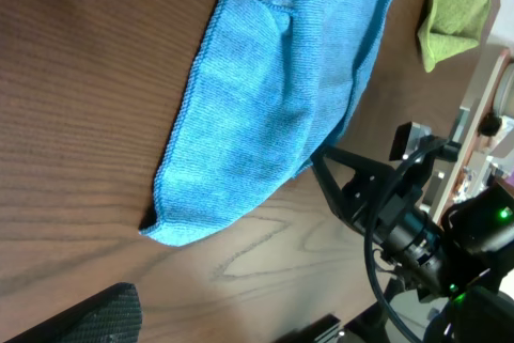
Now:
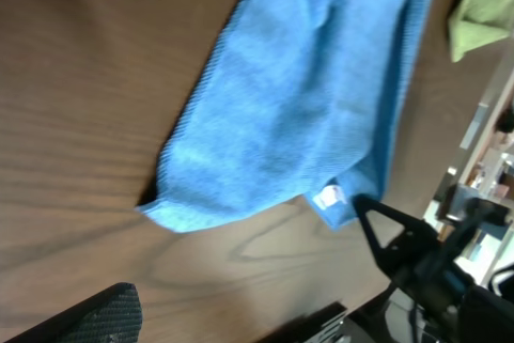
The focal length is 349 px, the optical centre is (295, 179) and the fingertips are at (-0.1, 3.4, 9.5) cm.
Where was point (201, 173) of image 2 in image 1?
[195, 191]
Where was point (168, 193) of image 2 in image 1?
[166, 215]
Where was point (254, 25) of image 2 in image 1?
[225, 47]
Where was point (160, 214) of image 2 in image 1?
[162, 234]
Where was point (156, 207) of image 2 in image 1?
[157, 230]
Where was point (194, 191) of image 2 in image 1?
[190, 208]
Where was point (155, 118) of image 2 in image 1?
[143, 145]
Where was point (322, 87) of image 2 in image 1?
[298, 88]
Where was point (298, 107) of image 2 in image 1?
[282, 113]
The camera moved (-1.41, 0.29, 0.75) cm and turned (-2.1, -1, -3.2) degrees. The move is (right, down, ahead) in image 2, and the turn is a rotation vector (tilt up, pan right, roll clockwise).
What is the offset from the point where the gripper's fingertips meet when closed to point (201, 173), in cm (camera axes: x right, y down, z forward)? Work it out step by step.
Same point in image 1: (195, 191)
Lens distortion: small
Without the rotation = (195, 191) rotated by (2.1, 1, 3.2) degrees = (201, 173)
Shift in x = 201 - 201 = 0 px, too small to triangulate
Estimated depth ≈ 23.5 cm
Right of the camera = (x - centre x) * depth / focal length = (201 - 295) * 23.5 / 349 = -6.3 cm
Down from the camera = (y - centre y) * depth / focal length = (173 - 179) * 23.5 / 349 = -0.4 cm
From the fingertips = (right, down, depth) - fingertips = (-6.3, -0.4, 23.5) - (-0.1, 3.4, 9.5) = (-6.2, -3.8, 14.0) cm
Is that point where the fingertips would close? no
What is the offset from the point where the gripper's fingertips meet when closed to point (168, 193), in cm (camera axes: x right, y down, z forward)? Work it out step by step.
Same point in image 1: (166, 215)
Lens distortion: small
Without the rotation = (166, 215) rotated by (2.1, 1, 3.2) degrees = (172, 195)
Shift in x = 172 - 168 = 4 px, too small to triangulate
Estimated depth ≈ 21.4 cm
Right of the camera = (x - centre x) * depth / focal length = (168 - 295) * 21.4 / 349 = -7.8 cm
Down from the camera = (y - centre y) * depth / focal length = (193 - 179) * 21.4 / 349 = 0.9 cm
From the fingertips = (right, down, depth) - fingertips = (-7.8, 0.9, 21.4) - (-0.1, 3.4, 9.5) = (-7.7, -2.5, 11.9) cm
Is that point where the fingertips would close? no
